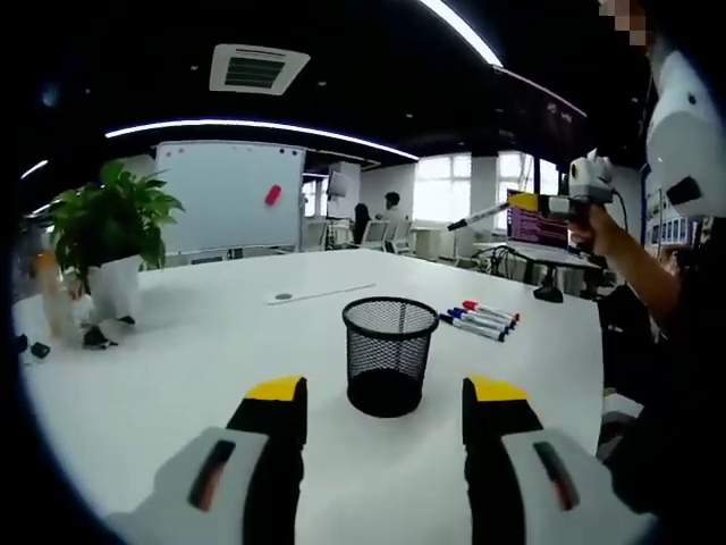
closer to camera (point x=528, y=186 vs point x=389, y=184): point x=528, y=186
closer to camera (point x=346, y=259 vs point x=433, y=474): point x=433, y=474
closer to camera (point x=212, y=236 vs point x=378, y=474): point x=378, y=474
